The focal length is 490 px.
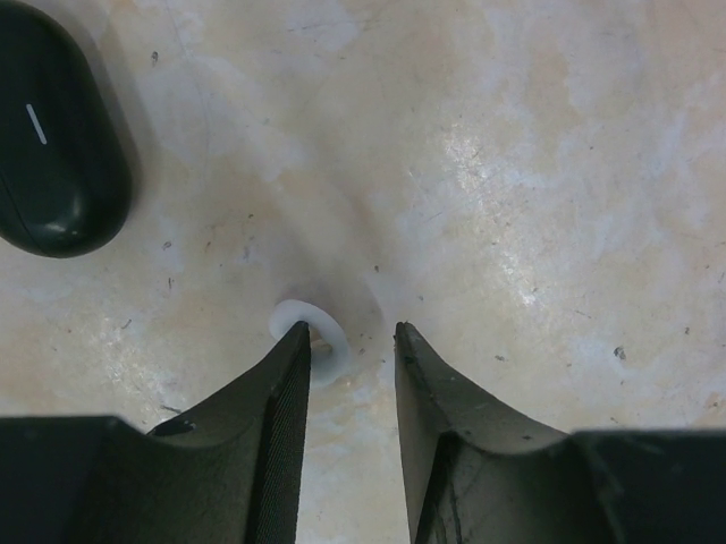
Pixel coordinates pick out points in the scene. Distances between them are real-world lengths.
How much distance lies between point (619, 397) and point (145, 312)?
0.553 ft

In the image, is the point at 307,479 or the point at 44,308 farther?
the point at 307,479

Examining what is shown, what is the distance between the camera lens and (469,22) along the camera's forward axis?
145 millimetres

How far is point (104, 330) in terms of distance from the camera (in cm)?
15.5

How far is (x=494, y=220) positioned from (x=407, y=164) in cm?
3.4

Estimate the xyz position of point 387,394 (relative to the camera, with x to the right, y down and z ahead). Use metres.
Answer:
(0.008, 0.043, 0.170)

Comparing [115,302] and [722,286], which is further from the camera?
[722,286]

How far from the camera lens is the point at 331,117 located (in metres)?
0.148

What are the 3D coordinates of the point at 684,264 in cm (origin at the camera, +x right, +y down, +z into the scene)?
(11.1, -0.3, 17.0)

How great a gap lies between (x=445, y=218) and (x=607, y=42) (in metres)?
0.073

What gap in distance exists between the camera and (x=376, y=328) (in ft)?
0.539

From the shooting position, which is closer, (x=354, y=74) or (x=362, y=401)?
(x=354, y=74)

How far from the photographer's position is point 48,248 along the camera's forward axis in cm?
12.9

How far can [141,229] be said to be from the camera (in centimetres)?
14.9

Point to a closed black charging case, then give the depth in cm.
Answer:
(23, 127), 11.8 cm

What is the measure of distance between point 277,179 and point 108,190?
0.155 ft

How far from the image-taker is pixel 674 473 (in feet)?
0.107

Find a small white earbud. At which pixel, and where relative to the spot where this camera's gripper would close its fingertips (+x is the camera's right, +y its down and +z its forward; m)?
[323,337], offset (-0.010, 0.002, 0.013)

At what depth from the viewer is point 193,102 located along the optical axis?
0.143 meters
